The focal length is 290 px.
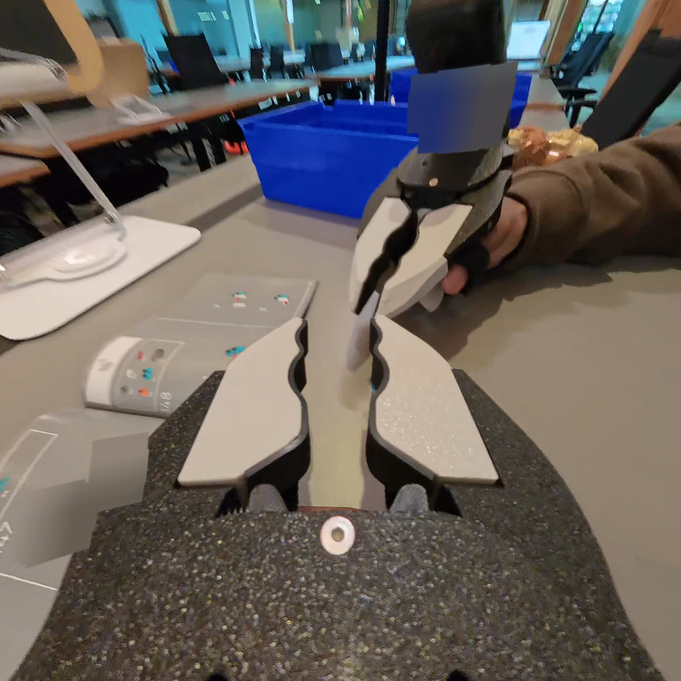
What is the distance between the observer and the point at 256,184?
0.523 m

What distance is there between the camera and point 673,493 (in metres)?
0.156

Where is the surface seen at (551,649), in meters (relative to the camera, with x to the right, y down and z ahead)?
(0.028, 0.041, 0.038)

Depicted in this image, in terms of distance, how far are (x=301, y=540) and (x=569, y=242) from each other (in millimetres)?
345

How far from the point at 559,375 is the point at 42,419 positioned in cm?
34.2

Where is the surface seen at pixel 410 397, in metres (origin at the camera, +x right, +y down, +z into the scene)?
(0.020, 0.017, 0.083)

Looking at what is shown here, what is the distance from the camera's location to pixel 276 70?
4611 millimetres

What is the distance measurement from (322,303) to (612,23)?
6664 millimetres

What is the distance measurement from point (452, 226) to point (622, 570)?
19.5cm

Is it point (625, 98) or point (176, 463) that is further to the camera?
point (625, 98)

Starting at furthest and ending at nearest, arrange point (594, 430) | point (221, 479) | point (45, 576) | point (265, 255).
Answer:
point (265, 255), point (594, 430), point (45, 576), point (221, 479)

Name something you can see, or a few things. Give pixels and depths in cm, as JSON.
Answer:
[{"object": "blue bin", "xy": [331, 154], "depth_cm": 35.7}]

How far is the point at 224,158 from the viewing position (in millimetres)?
2153

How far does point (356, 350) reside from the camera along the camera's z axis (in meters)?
0.236

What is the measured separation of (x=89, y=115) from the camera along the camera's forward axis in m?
1.574

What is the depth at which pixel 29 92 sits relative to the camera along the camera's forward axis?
0.283 meters

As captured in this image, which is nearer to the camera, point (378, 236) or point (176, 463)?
point (176, 463)

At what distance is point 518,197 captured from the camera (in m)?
0.252
